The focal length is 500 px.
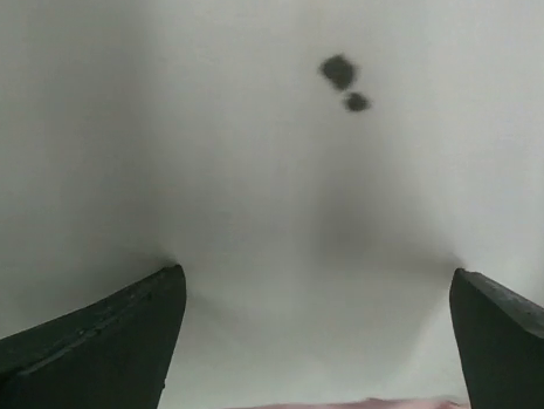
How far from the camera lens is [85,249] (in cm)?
14.5

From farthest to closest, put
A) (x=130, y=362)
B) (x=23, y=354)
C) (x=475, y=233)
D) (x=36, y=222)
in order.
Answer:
(x=475, y=233), (x=36, y=222), (x=130, y=362), (x=23, y=354)

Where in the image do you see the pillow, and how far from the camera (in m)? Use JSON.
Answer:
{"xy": [171, 109], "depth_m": 0.135}

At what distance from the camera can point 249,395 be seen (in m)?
0.172

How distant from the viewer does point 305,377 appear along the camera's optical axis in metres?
0.174

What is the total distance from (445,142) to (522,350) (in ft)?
0.245

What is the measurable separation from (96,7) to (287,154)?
0.195ft

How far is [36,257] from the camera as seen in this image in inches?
5.60

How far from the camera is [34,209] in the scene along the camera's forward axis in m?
0.138

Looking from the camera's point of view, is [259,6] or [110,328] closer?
[110,328]

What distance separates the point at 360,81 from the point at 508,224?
73 millimetres

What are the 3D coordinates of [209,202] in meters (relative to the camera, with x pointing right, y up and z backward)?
(-0.017, 0.001, -0.146)

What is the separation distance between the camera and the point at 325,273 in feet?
0.523

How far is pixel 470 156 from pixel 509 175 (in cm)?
1.7

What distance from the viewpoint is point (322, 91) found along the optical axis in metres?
0.139

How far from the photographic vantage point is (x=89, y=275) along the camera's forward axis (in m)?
0.147

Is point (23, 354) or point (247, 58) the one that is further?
point (247, 58)

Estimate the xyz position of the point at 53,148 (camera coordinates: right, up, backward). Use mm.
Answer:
(-55, 14, -134)
